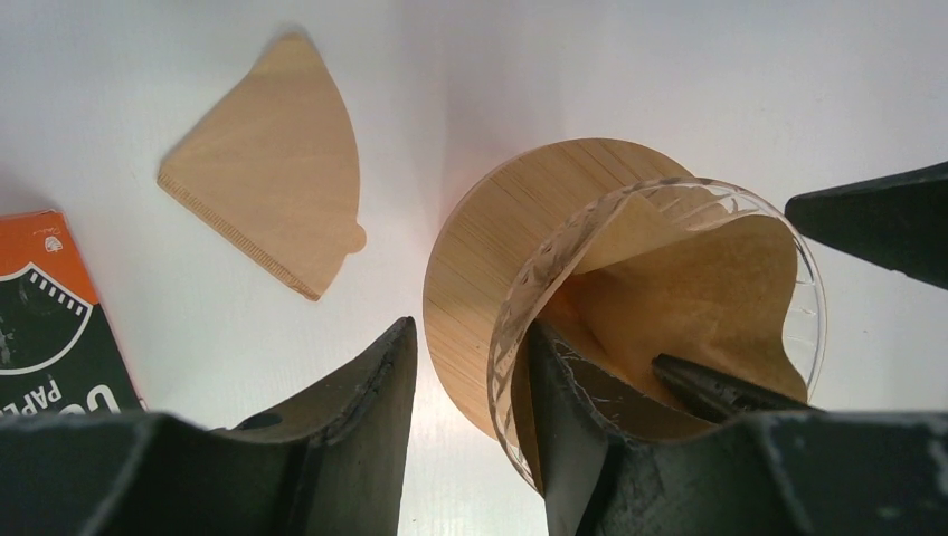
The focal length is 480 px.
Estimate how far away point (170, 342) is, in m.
0.293
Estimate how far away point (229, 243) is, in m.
0.287
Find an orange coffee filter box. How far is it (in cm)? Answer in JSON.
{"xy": [64, 374], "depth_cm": 24.2}
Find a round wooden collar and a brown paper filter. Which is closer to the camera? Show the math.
Round wooden collar: at (521, 201), depth ≈ 16.5 cm
Brown paper filter: at (258, 172), depth ≈ 28.2 cm
Comparison: 16.5 < 28.2
Closer: round wooden collar
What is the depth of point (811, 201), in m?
0.152
